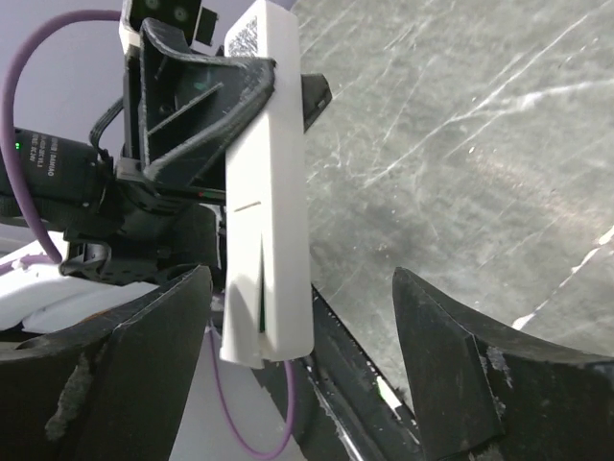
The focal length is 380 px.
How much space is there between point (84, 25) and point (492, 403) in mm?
590

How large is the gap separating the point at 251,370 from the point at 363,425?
6.05 inches

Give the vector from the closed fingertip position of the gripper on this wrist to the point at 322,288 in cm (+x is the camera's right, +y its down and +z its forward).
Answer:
(1.5, 4.6, 25.7)

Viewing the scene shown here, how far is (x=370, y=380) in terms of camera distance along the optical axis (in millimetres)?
346

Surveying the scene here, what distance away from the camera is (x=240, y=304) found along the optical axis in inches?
5.98

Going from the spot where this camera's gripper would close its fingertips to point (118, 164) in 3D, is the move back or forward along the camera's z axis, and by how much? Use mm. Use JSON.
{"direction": "forward", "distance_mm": 35}

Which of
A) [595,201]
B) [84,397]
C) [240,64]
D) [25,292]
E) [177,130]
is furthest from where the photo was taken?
[25,292]

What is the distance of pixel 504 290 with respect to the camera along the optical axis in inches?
11.55

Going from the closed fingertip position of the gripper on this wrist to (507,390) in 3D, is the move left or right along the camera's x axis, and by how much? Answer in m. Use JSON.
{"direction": "right", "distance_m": 0.036}

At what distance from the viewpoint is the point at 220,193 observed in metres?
0.207

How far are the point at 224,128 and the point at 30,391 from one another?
0.121 metres

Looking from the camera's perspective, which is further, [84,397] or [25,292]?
[25,292]

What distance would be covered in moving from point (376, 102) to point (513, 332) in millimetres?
371

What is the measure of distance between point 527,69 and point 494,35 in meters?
0.052

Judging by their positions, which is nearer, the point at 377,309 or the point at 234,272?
the point at 234,272

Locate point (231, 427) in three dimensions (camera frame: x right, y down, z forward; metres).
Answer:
(-0.096, 0.232, 0.437)

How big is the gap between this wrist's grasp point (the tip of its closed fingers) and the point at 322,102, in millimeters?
72

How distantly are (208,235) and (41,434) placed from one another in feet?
1.008

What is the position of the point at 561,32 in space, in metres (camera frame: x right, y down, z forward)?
(0.205, -0.162, 0.309)

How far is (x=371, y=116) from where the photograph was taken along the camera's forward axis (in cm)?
41.6

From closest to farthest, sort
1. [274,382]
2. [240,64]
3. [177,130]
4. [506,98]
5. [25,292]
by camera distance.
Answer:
[240,64] < [177,130] < [506,98] < [25,292] < [274,382]

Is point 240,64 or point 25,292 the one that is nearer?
point 240,64

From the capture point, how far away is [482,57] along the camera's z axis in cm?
34.9

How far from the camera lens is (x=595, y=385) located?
0.046 metres

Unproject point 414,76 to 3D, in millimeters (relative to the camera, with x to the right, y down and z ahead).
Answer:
(105, -158, 392)

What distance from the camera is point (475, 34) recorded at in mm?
358

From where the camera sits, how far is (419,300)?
110 millimetres
